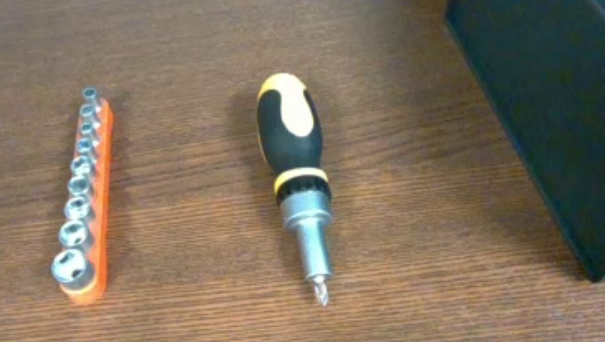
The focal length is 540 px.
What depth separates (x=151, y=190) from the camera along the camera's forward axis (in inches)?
10.47

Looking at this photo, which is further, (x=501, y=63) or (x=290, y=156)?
(x=501, y=63)

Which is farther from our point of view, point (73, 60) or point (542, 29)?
point (73, 60)

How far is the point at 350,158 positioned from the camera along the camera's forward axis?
27.7 centimetres

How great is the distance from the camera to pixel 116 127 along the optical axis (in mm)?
293

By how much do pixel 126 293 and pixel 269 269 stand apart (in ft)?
0.213

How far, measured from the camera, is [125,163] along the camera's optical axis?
0.277 meters

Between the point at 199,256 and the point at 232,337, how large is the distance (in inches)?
1.68

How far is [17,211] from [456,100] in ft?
0.778

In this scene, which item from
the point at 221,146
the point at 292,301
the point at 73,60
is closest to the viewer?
the point at 292,301

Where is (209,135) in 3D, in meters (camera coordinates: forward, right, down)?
(0.288, -0.050, -0.019)

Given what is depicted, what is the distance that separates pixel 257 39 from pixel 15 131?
155 millimetres

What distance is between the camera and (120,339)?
8.56 inches

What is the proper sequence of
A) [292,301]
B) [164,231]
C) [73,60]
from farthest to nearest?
[73,60]
[164,231]
[292,301]

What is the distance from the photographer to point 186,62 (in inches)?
12.81

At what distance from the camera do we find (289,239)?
24.8cm

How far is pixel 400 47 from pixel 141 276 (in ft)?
0.651

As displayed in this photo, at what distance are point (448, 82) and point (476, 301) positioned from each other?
12.9 cm

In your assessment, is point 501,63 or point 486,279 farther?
point 501,63

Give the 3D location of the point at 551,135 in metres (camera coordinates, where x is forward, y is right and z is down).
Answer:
(0.250, 0.107, -0.015)

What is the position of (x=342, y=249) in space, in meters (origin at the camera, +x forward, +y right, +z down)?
(0.245, 0.017, 0.035)

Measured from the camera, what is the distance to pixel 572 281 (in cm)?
23.5

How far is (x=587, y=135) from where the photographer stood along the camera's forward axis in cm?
22.5
